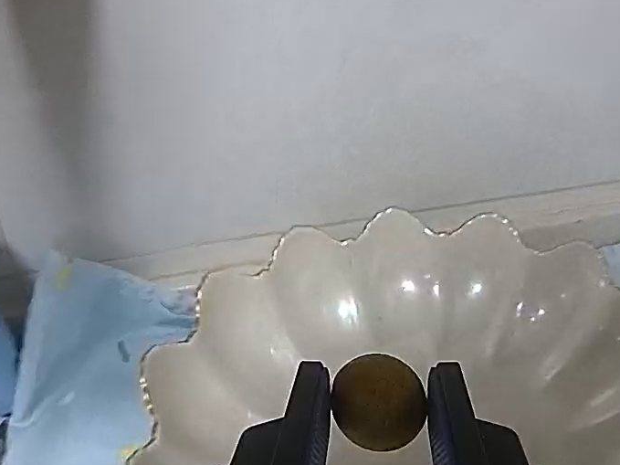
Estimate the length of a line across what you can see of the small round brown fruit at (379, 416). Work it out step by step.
Actual span: about 2.2 cm
Edge pixels: (379, 354), (379, 452)
Apparent span = 452 - 354 = 98 px
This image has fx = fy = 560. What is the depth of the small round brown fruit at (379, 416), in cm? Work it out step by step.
Depth = focal length * actual span / apparent span = 560 * 2.2 / 98 = 12.6 cm
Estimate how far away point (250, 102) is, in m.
0.30
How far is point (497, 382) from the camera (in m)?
0.32
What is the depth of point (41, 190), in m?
0.28
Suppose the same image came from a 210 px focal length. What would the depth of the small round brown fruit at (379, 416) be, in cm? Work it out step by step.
Depth = focal length * actual span / apparent span = 210 * 2.2 / 98 = 4.7 cm
